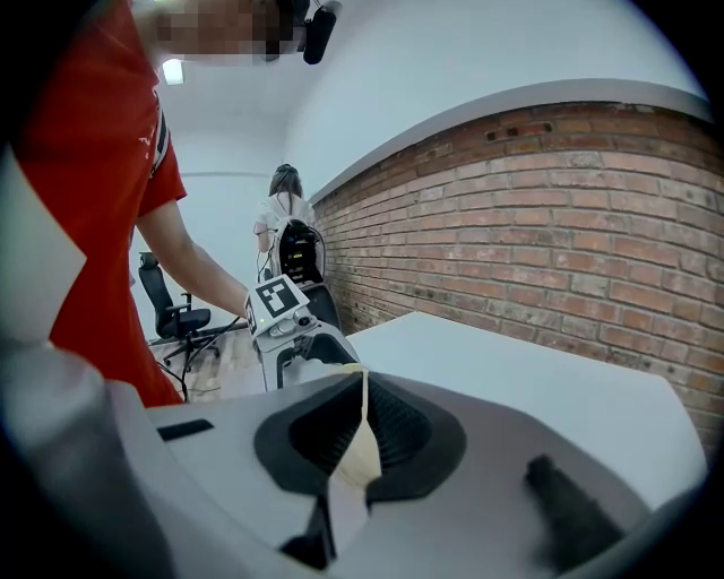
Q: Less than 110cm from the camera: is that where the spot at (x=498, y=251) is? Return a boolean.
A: True
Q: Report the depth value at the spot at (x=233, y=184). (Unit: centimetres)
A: 175.8cm.
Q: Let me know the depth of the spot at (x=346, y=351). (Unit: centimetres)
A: 27.9cm.
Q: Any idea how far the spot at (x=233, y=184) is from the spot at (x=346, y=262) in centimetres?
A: 211.0cm.
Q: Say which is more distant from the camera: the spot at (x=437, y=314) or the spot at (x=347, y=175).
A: The spot at (x=347, y=175).
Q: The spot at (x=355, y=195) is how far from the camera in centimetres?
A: 104.4cm.
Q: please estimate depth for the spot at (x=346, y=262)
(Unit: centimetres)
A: 123.5cm.
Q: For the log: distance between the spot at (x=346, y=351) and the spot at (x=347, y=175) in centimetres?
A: 105.4cm.
